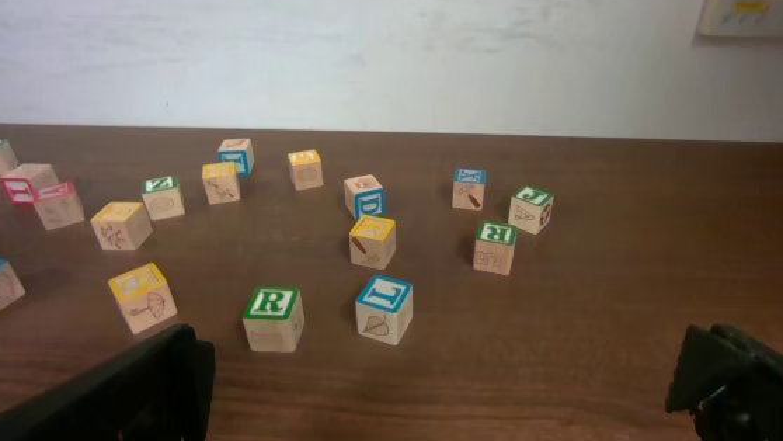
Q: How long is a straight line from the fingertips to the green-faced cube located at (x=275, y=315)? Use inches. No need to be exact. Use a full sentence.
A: From the fingertips, the distance to the green-faced cube located at (x=275, y=315) comes to 9in.
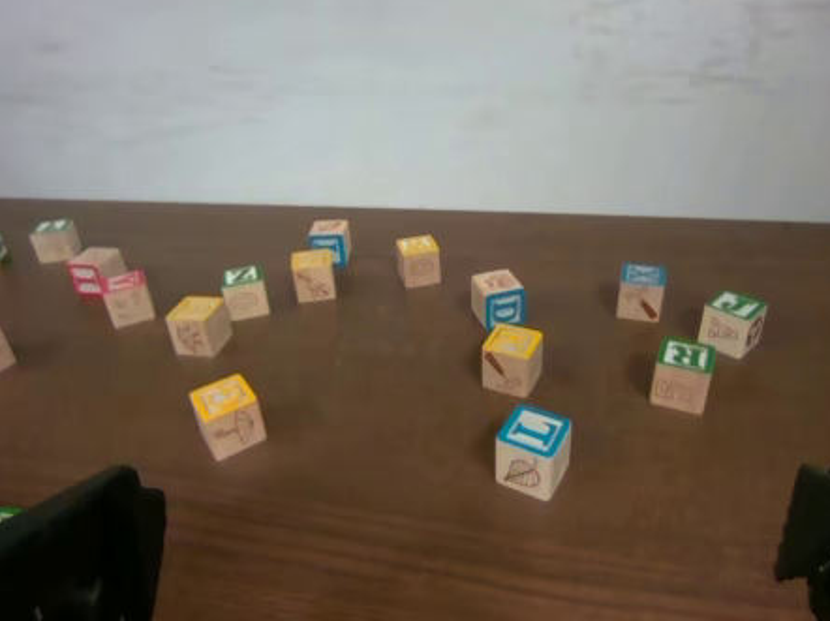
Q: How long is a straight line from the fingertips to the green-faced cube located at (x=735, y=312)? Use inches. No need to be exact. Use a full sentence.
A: From the fingertips, the distance to the green-faced cube located at (x=735, y=312) comes to 15in.
